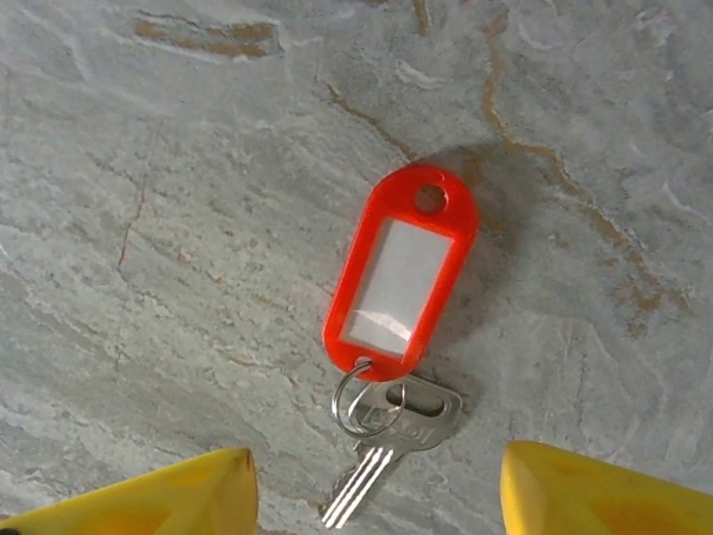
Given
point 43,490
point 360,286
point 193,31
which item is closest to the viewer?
point 193,31

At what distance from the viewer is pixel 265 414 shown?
12.6 cm

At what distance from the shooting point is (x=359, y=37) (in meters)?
0.092

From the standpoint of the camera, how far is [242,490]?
8.6cm

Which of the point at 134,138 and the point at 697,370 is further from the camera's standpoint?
the point at 697,370

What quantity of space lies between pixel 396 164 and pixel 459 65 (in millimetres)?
21

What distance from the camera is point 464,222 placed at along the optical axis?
10.3 centimetres

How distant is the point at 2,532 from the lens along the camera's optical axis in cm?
6.7

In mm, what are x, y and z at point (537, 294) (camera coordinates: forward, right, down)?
(114, 39, 6)

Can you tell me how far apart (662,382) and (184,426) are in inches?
4.49

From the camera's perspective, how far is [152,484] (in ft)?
0.255

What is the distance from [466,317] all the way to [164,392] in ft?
0.229

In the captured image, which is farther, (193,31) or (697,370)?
(697,370)

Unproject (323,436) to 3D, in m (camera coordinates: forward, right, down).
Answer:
(0.130, -0.008, 0.041)

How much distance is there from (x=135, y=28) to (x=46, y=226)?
42mm

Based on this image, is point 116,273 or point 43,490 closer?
point 116,273

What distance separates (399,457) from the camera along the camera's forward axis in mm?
133

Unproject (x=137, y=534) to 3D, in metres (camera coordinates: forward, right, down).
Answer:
(0.074, -0.030, 0.037)

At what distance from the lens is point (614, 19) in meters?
0.091

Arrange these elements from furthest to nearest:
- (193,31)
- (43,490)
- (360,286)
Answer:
(43,490) → (360,286) → (193,31)

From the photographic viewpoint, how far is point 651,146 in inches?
3.98

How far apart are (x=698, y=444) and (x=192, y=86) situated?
145 mm
